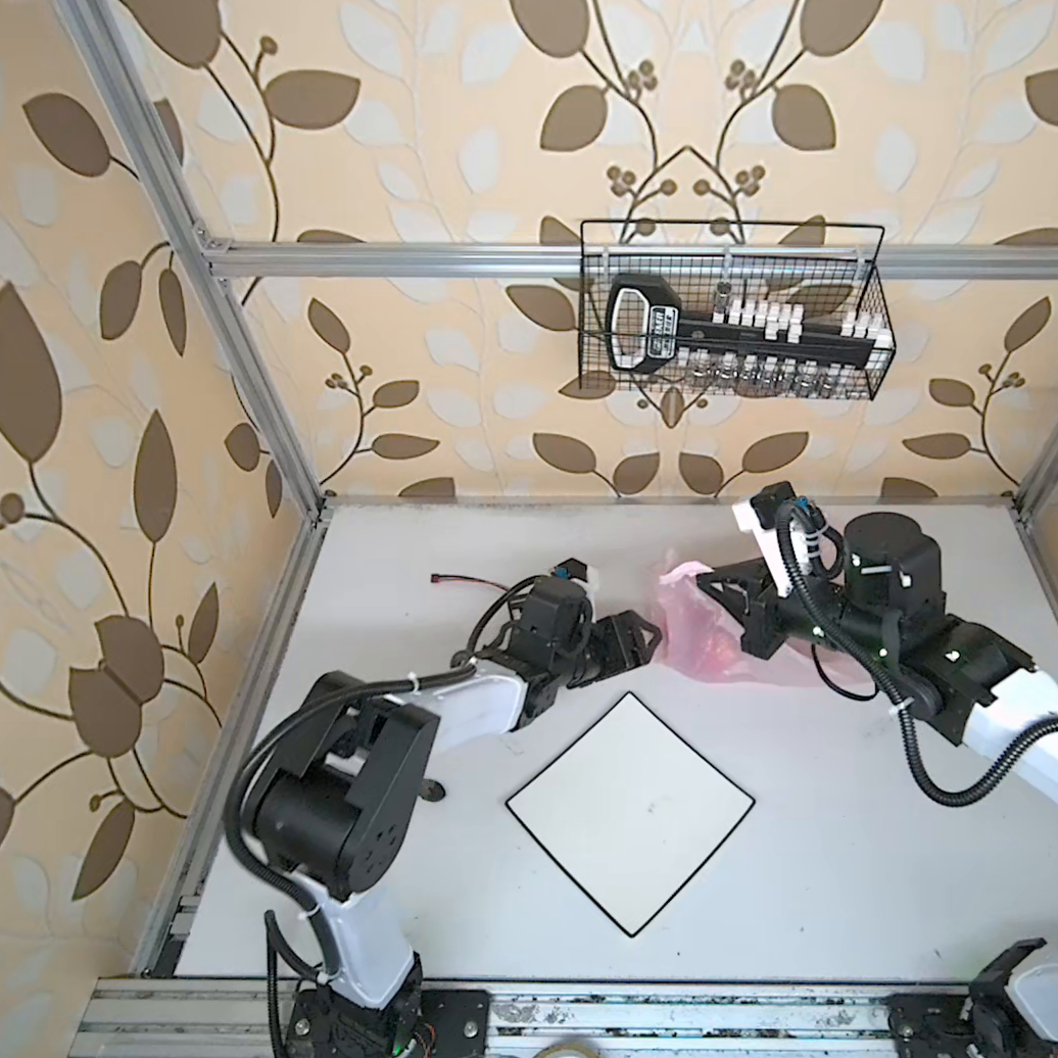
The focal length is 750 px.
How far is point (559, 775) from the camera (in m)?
0.93
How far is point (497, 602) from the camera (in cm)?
92.0
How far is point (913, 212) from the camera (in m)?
0.90
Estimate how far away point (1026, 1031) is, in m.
0.63
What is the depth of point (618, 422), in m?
1.15
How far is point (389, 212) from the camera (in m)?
0.92
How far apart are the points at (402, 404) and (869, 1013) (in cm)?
98.8
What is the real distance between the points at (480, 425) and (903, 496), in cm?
70.2
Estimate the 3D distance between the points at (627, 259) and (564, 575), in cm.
39.4
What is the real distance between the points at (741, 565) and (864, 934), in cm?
44.5
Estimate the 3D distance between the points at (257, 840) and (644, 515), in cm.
83.4
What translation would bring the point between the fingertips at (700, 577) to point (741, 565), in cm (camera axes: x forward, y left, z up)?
-3.7, -3.5, 1.1
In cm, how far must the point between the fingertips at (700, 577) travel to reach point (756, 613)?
10.7
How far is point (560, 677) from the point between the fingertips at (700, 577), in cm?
17.3
